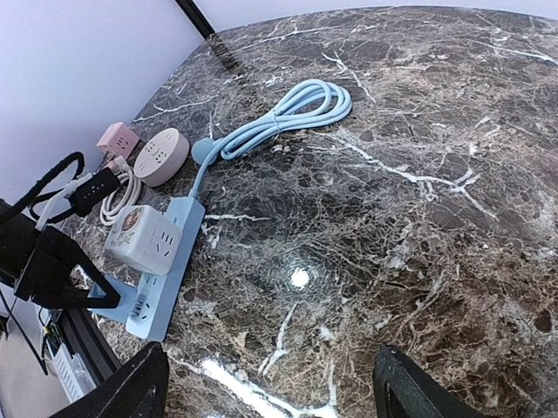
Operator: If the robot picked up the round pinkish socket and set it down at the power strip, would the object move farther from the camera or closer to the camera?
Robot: closer
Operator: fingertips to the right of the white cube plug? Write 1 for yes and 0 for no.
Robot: 1
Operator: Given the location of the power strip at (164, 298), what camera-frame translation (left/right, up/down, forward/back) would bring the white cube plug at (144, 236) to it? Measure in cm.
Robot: right: 0.8 / down: 6.9 / forward: 2.7
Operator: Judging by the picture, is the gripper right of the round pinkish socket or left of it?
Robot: right
